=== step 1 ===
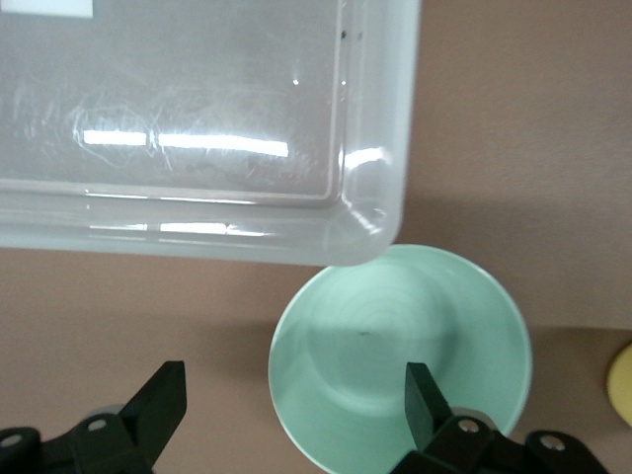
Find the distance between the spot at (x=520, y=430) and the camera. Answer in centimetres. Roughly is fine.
23 centimeters.

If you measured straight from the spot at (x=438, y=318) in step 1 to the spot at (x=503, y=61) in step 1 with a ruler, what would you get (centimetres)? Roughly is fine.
14 centimeters.

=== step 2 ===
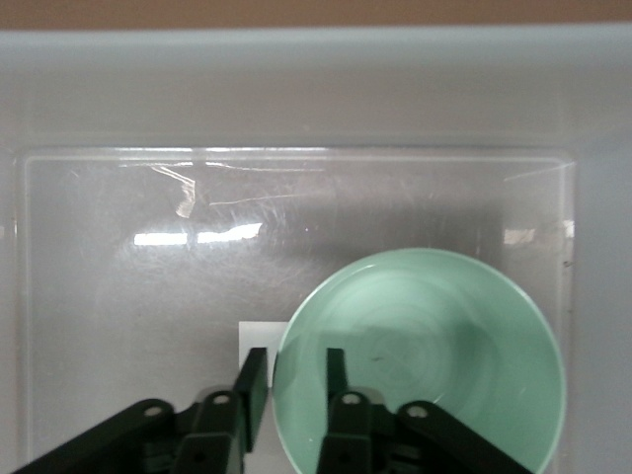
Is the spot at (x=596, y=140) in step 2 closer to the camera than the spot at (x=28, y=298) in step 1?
Yes.

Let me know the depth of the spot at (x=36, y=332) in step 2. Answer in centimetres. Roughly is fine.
21 centimeters.

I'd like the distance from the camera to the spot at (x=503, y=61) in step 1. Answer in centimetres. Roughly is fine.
20 centimeters.

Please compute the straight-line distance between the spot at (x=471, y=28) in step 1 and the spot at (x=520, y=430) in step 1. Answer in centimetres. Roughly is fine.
23 centimeters.

